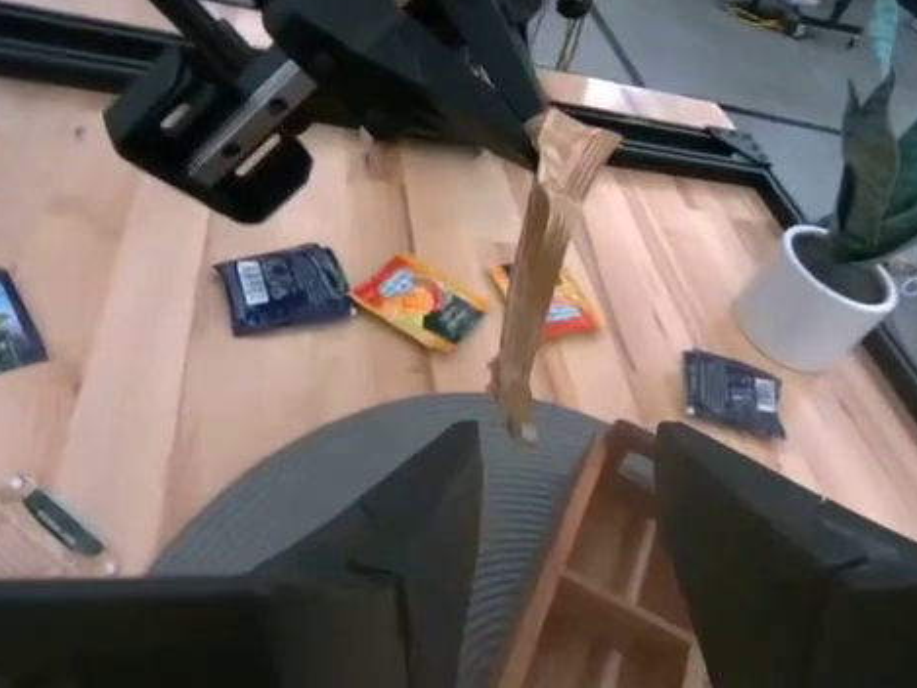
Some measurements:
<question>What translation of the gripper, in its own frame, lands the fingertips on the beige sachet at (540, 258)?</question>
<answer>left: 0.5cm, up: 2.4cm and forward: 4.0cm</answer>
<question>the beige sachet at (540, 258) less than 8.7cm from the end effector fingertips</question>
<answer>yes</answer>
